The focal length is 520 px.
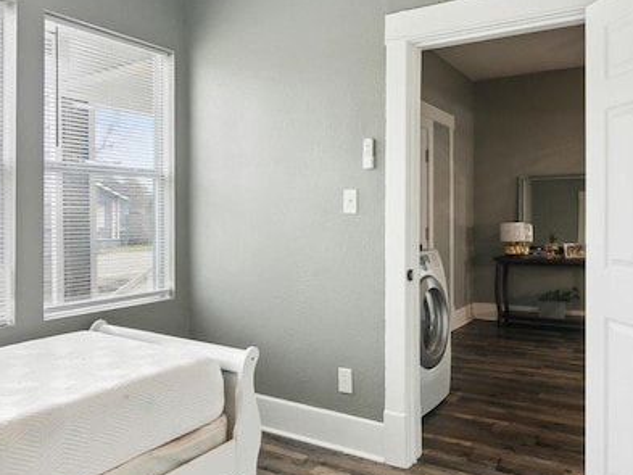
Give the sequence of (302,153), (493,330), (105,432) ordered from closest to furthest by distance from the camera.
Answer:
(105,432), (302,153), (493,330)

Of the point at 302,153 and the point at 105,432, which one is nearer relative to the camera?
the point at 105,432

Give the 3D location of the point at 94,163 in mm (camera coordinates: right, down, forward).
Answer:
(-1188, -403, 2933)

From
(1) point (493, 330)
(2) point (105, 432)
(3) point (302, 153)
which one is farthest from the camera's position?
(1) point (493, 330)

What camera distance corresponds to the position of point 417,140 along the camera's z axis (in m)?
2.50

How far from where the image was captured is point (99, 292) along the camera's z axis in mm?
2983

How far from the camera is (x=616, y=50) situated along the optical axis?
1774 millimetres

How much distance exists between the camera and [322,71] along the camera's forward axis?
9.02 ft

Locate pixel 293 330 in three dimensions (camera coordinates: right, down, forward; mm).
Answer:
(-116, 511, 2923)

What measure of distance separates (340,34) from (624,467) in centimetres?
227

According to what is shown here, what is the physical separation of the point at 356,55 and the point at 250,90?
0.72 meters

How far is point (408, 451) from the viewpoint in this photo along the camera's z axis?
250 centimetres

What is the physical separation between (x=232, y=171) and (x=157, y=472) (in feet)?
5.83

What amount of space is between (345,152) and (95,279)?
59.9 inches

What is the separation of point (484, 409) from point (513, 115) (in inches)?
148

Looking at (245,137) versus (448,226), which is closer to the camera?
(245,137)

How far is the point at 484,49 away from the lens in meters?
4.73

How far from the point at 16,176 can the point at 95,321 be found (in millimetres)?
828

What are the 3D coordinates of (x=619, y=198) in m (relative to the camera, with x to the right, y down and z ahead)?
(1.08, -0.14, 1.78)

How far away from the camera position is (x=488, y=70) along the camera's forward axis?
5.49 metres

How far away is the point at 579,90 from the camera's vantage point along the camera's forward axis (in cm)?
540

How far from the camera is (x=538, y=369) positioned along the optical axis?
3951mm

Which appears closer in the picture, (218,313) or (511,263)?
(218,313)
